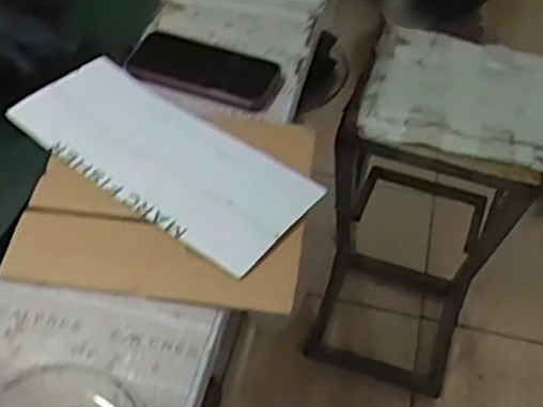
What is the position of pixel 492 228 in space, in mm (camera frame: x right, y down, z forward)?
(378, 42, 1157)

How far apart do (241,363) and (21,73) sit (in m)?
0.852

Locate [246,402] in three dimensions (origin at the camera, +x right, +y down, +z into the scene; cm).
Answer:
(-5.1, 40.6, 137.8)

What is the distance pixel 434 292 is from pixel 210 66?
3.116 ft

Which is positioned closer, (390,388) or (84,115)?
(84,115)

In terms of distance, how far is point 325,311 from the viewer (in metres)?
1.514

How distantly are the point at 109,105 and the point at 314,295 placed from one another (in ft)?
3.206

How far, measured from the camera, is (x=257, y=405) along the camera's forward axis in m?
1.378

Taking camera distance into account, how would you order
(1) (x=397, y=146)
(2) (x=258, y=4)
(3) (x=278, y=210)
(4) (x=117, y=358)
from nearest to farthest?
(4) (x=117, y=358)
(3) (x=278, y=210)
(2) (x=258, y=4)
(1) (x=397, y=146)

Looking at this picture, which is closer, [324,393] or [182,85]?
[182,85]

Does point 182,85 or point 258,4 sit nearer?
point 182,85

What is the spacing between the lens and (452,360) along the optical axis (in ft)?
4.862

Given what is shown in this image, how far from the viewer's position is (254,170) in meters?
0.626

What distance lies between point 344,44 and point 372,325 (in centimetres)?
105.8

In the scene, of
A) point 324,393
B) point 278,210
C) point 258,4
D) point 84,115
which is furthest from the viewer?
point 324,393

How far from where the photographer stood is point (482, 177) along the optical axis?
958 millimetres

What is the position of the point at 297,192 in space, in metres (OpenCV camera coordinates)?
(0.024, -0.010, 0.619)

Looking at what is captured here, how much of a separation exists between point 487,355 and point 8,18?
3.914ft

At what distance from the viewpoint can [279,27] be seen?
0.853m

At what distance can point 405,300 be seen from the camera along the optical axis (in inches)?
60.11

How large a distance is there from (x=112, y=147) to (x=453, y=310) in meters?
1.070

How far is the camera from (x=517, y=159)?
99.6 centimetres

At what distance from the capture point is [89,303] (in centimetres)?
55.8
